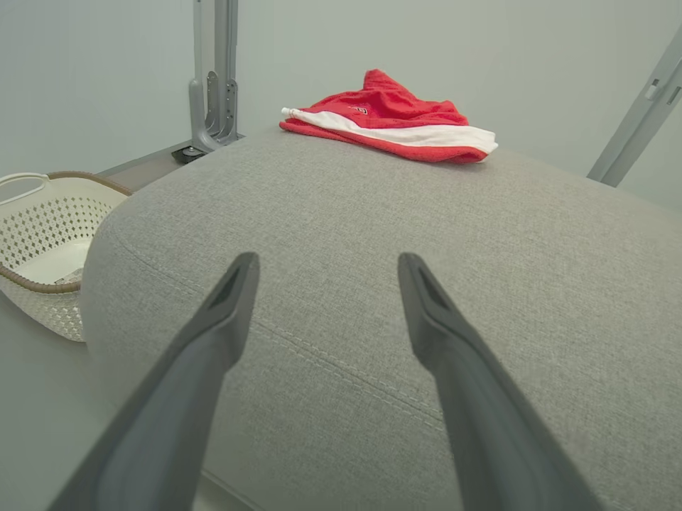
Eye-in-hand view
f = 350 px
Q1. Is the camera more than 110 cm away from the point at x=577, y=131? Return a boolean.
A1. false

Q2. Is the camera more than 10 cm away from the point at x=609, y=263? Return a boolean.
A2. true

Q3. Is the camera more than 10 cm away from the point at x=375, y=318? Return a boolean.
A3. true

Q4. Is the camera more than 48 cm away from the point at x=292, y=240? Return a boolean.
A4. false

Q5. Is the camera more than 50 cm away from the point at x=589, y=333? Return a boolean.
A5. false

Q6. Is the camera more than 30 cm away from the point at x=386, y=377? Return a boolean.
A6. false

